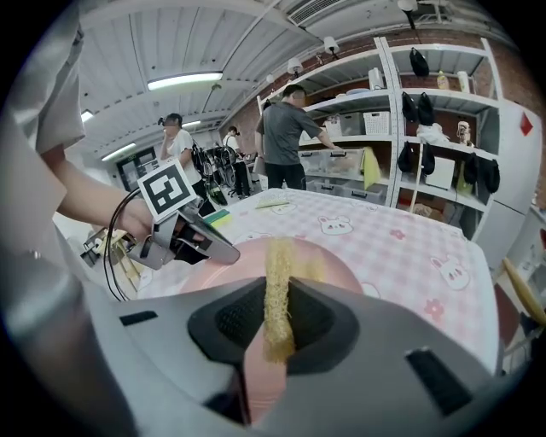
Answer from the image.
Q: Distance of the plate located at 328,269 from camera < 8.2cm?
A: no
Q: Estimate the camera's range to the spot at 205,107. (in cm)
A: 303.6cm
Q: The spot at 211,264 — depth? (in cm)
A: 20.3cm
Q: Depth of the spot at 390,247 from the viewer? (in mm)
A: 196mm
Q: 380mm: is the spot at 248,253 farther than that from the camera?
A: no
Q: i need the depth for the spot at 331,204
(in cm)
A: 38.8cm
